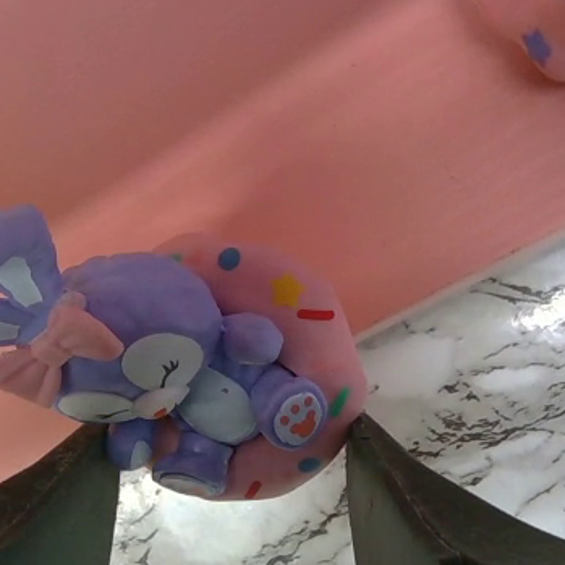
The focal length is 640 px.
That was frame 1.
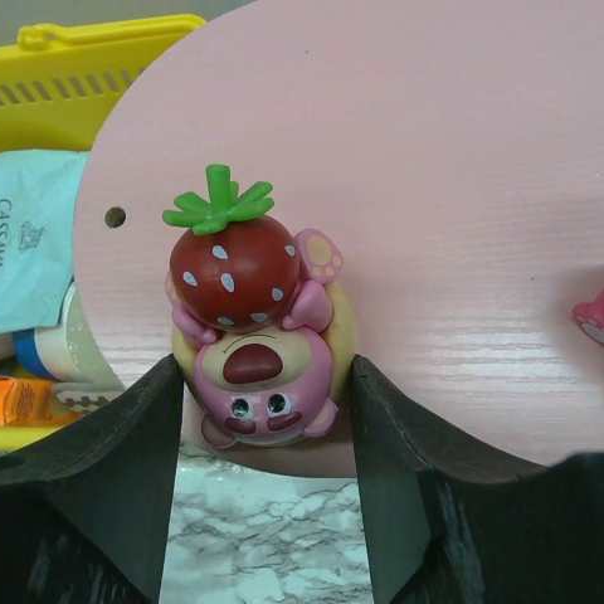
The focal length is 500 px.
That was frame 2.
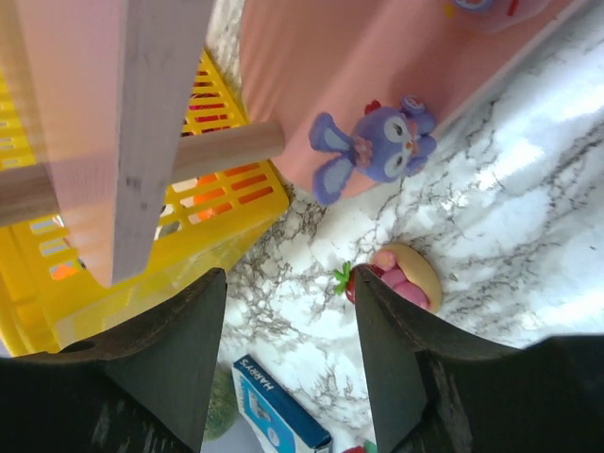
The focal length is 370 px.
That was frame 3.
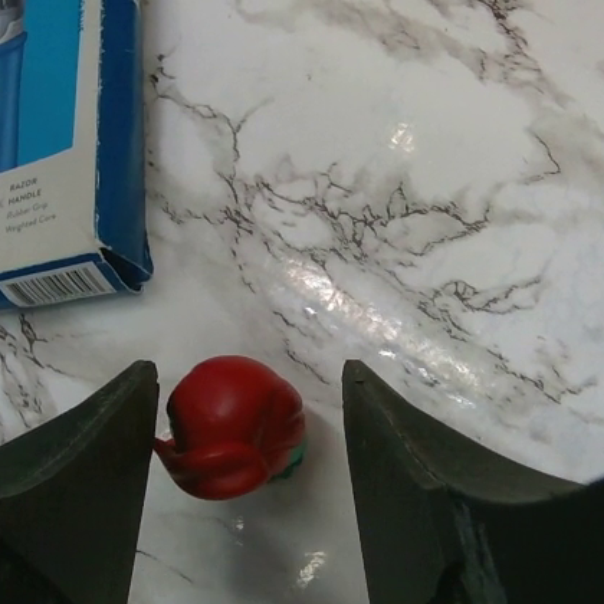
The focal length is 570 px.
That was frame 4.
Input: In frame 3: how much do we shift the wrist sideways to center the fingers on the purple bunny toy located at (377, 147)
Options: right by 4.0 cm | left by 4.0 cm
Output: right by 4.0 cm
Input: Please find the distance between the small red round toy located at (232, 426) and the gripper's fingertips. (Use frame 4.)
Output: 2.3 cm
